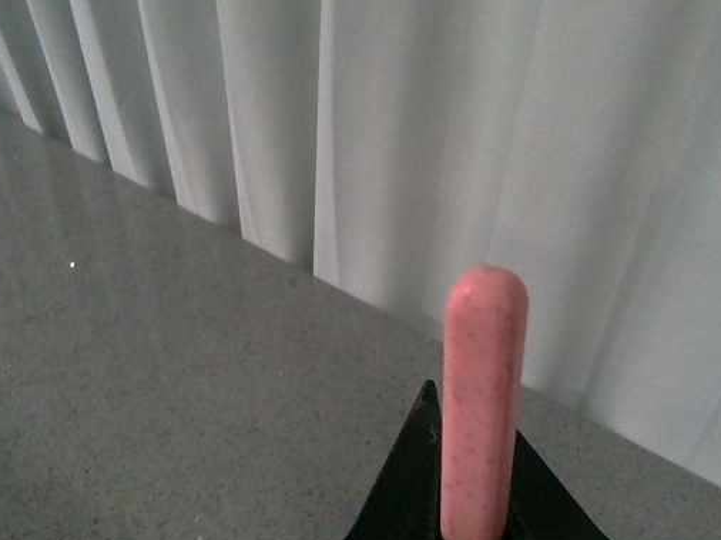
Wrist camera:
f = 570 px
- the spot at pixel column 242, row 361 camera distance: 56.7 centimetres
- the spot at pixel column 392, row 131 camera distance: 51.5 centimetres
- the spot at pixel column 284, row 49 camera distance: 54.6 centimetres
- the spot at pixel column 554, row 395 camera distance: 54.8 centimetres
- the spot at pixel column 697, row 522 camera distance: 42.0 centimetres
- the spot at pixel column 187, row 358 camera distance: 56.9 centimetres
